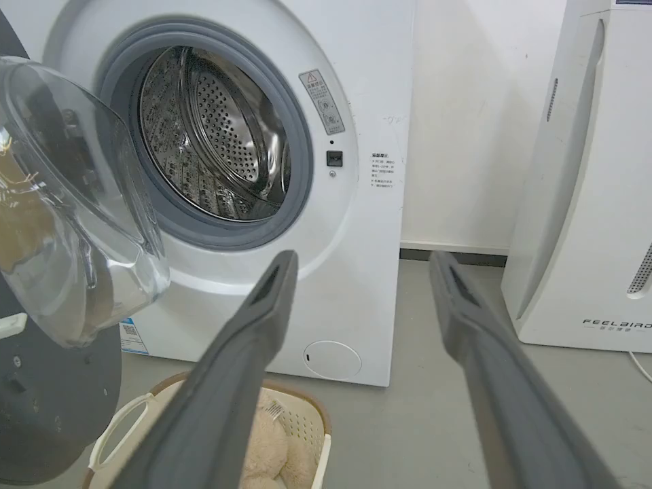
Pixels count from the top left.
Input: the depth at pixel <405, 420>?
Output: Looks like 631 mm.
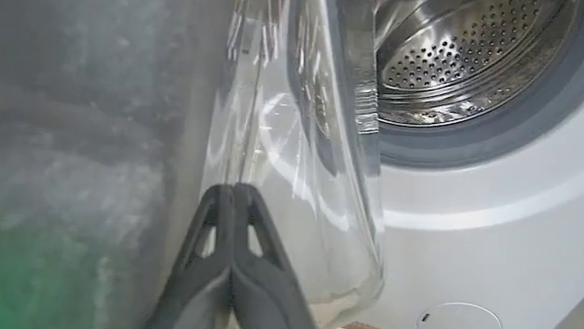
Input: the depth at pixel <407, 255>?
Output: Looks like 634 mm.
